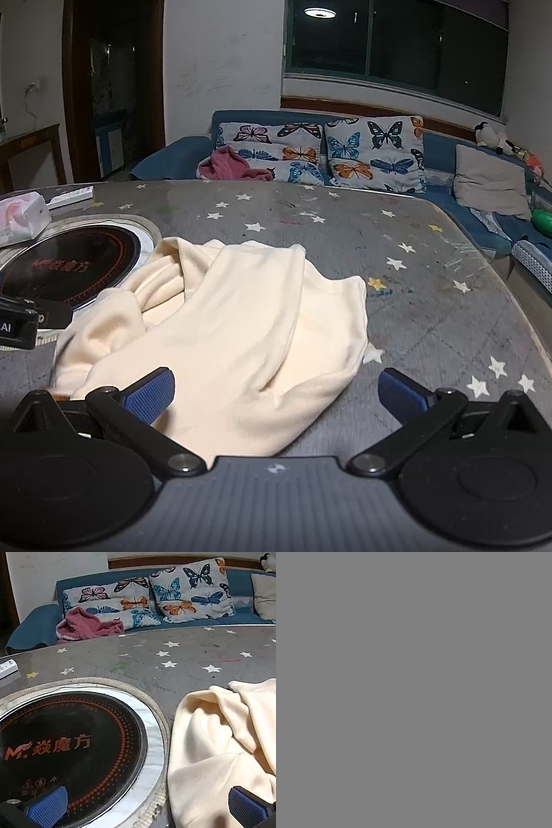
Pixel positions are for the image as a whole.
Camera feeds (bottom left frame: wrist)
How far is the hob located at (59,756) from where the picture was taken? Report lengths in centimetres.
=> 26.9 cm
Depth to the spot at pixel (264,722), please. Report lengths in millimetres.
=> 238 mm
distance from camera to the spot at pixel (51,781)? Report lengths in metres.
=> 0.237 m
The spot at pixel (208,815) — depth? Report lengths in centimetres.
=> 15.3 cm
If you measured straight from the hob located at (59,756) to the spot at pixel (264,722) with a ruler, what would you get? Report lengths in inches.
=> 9.0 in
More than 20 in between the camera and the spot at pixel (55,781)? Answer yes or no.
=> no
